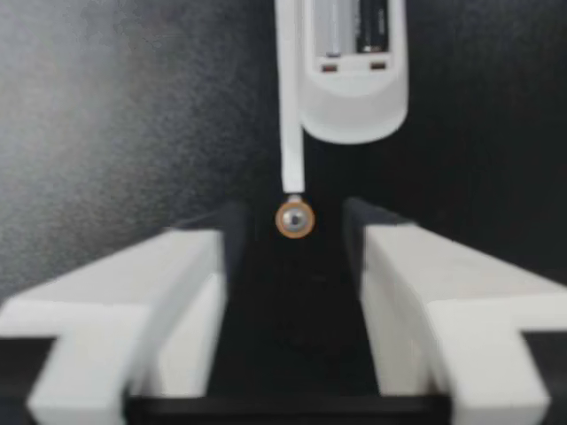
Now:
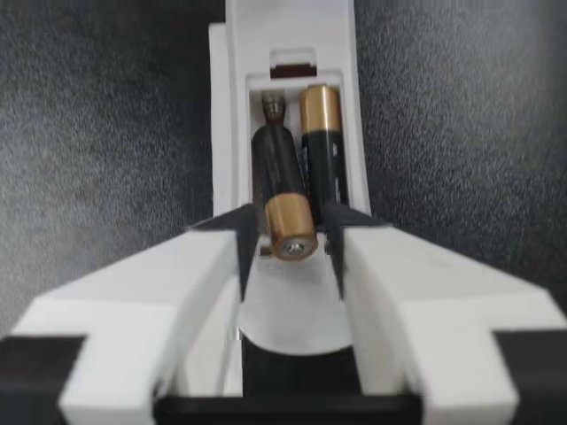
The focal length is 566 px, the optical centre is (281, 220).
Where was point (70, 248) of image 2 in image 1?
[167, 61]
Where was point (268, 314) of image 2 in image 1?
[326, 115]
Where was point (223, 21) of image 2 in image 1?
out of view
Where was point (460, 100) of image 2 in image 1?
out of view
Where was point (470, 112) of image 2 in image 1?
out of view
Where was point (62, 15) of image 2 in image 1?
out of view
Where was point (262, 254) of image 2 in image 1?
[324, 70]
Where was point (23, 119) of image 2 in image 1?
out of view
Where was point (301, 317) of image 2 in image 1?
[351, 117]
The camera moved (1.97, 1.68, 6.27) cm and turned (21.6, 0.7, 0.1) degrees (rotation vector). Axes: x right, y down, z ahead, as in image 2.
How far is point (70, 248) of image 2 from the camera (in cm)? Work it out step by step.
Same point in image 1: (167, 61)
Lens distortion: small
Without the rotation = (167, 61) rotated by (-21.6, -0.7, -0.1) degrees = (163, 279)
Disparity in x = 163 - 70 = 93 px
Pixels from centre = 163 - 281 = -118 px
Depth = (focal length * move right - pixels from centre * move ahead) / disparity = (566 * 1.97 - (-118) * 6.27) / 93 = (1115.02 - (-739.86)) / 93 = 1854.88 / 93 = 19.9 cm
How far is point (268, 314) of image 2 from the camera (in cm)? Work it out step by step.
Same point in image 1: (326, 115)
Lens distortion: small
Without the rotation = (326, 115) rotated by (-21.6, -0.7, -0.1) degrees = (319, 331)
Disparity in x = 319 - 268 = 51 px
Pixels from centre = 319 - 281 = 38 px
Depth = (focal length * move right - pixels from centre * move ahead) / disparity = (566 * 1.97 - 38 * 6.27) / 51 = (1115.02 - 238.26) / 51 = 876.76 / 51 = 17.2 cm
